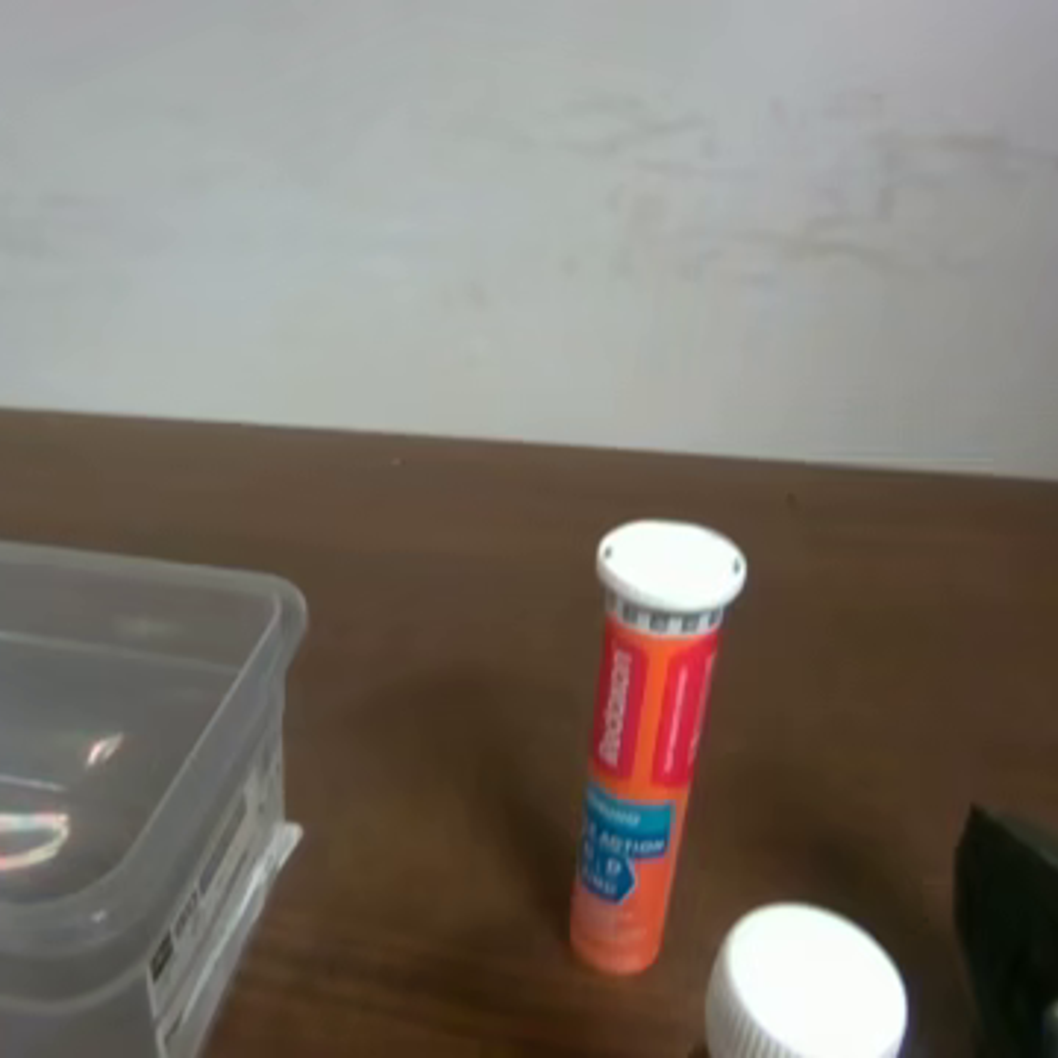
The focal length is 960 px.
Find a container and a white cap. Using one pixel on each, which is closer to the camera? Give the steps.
Container: pixel (674, 571), depth ≈ 21.9 cm
White cap: pixel (803, 1000), depth ≈ 14.9 cm
Compare the depths: 14.9 < 21.9
Answer: white cap
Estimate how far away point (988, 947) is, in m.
0.079
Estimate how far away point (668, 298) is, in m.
0.557
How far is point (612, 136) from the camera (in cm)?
52.1
